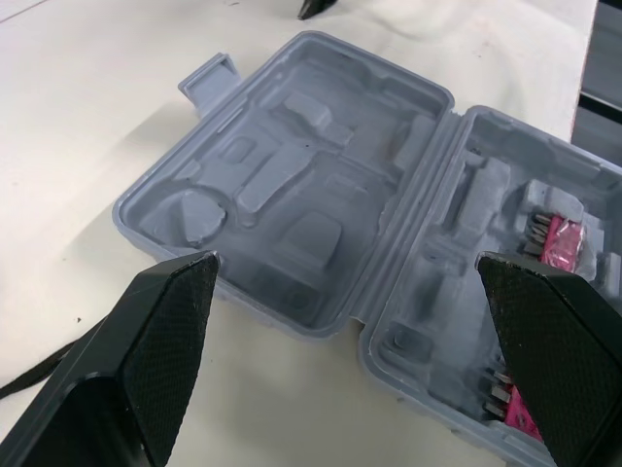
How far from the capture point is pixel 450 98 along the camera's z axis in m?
0.252

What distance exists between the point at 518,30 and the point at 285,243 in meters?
0.335

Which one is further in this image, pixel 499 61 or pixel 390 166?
pixel 499 61

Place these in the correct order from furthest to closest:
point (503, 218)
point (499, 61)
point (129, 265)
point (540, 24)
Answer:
point (540, 24)
point (499, 61)
point (503, 218)
point (129, 265)

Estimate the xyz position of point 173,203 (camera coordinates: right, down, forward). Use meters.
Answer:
(-0.069, -0.015, 0.189)

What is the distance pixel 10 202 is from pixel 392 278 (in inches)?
7.62

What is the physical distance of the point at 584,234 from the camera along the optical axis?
0.711 ft

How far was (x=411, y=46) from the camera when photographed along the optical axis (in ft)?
1.031

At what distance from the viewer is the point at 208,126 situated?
212mm

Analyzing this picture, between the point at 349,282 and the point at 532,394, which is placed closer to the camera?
the point at 532,394

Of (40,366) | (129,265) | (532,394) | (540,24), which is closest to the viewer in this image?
(532,394)

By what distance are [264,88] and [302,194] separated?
0.083m

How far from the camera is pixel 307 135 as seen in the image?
0.228m

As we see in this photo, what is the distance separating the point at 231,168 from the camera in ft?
0.676

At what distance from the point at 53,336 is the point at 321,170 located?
5.92 inches

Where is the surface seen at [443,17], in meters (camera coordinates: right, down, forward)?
(0.120, -0.200, 0.350)

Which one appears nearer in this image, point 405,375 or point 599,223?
point 405,375

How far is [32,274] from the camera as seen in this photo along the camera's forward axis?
0.172 meters

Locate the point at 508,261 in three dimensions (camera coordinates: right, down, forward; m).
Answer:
(0.047, 0.007, 0.091)

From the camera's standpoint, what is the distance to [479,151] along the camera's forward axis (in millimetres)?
241

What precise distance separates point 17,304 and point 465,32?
38.4cm

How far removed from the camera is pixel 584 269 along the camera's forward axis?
0.205m

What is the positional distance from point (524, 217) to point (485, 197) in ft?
0.087
